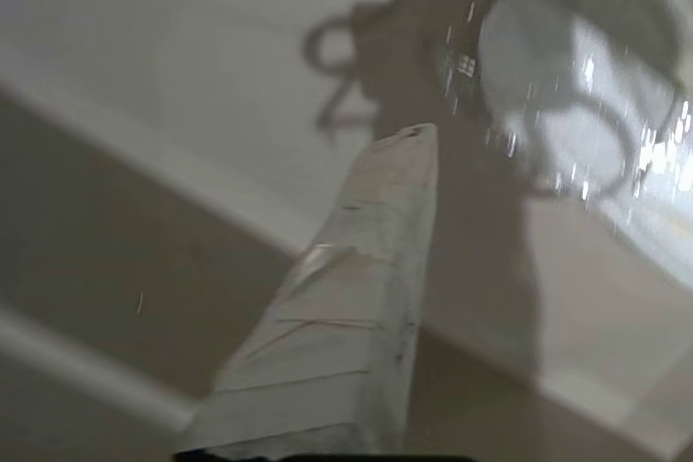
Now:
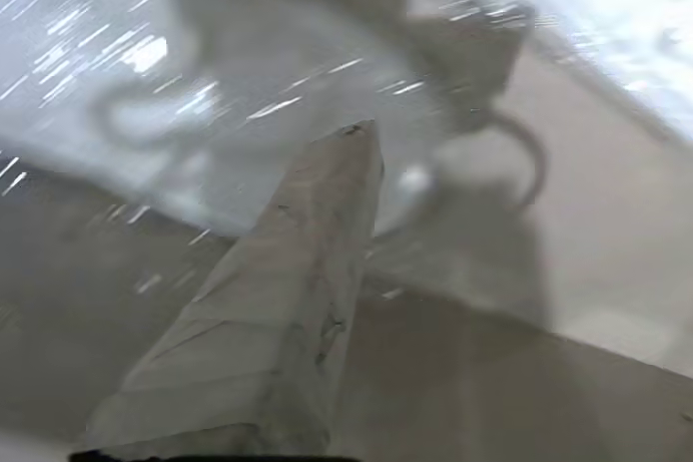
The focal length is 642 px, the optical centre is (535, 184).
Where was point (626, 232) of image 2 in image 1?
[593, 314]
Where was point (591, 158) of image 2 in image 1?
[566, 255]
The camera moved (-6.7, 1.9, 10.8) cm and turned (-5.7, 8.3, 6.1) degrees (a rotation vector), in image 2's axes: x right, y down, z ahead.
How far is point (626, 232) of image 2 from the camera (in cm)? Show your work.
In image 1: (593, 314)
Lens distortion: small
With the camera's turn undone = (593, 314) rotated by (5.7, -8.3, -6.1) degrees = (510, 246)
Parallax in x = 510 - 626 = -116 px
Pixels from centre = 510 - 535 = -25 px
Depth = (focal length × move right - pixels from centre × move ahead) / parallax = (642 × (-6.7) - (-25) × 10.8) / (-116) = (-4301.4 - (-270)) / (-116) = -4031.4 / (-116) = 34.8 cm
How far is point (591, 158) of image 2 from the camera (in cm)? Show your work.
In image 1: (566, 255)
Lens distortion: small
With the camera's turn undone = (566, 255) rotated by (5.7, -8.3, -6.1) degrees = (477, 192)
Parallax in x = 477 - 591 = -114 px
Pixels from centre = 477 - 535 = -58 px
Depth = (focal length × move right - pixels from centre × move ahead) / parallax = (642 × (-6.7) - (-58) × 10.8) / (-114) = (-4301.4 - (-626.4)) / (-114) = -3675 / (-114) = 32.2 cm
